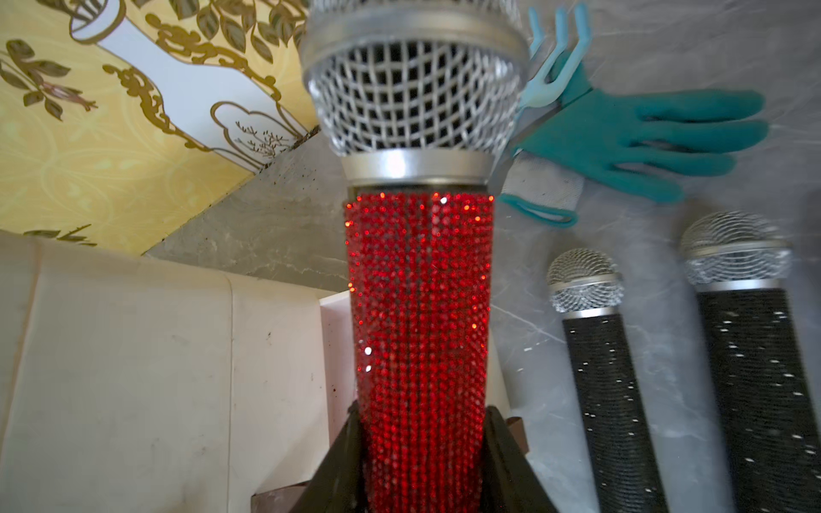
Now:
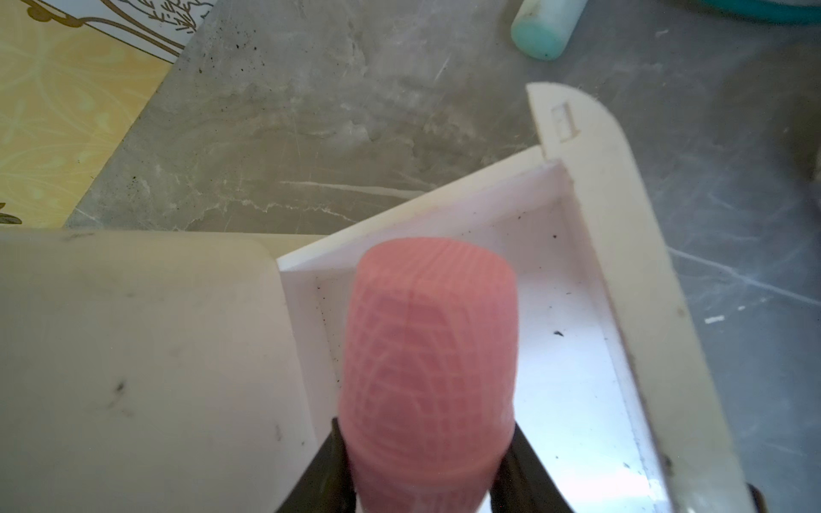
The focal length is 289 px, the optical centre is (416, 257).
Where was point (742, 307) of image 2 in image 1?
[538, 343]
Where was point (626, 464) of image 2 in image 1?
hidden
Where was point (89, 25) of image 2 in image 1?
[214, 151]
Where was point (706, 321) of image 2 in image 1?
[524, 350]
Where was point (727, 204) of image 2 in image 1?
[531, 295]
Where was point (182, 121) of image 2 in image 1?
[254, 209]
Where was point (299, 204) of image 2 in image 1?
[325, 271]
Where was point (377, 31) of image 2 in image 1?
hidden
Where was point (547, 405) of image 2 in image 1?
hidden
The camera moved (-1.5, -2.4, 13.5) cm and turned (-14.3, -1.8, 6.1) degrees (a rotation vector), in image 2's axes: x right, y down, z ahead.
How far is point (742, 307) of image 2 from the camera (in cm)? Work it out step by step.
Match in image 1: (538, 343)
Lens distortion: small
With the camera's turn undone = (538, 343) rotated by (14.3, 1.8, -6.1) degrees = (549, 256)
Parallax in x = 549 - 742 = -193 px
Pixels from centre = 549 - 416 = 133 px
Depth = (focal length · move right - pixels from centre · move ahead) / parallax = (289 · (-1.5) - 133 · 13.5) / (-193) = (-433.5 - 1795.5) / (-193) = -2229 / (-193) = 11.5 cm
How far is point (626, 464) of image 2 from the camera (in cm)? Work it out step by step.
Match in image 1: hidden, so can't triangulate
Estimated depth ≈ 13.2 cm
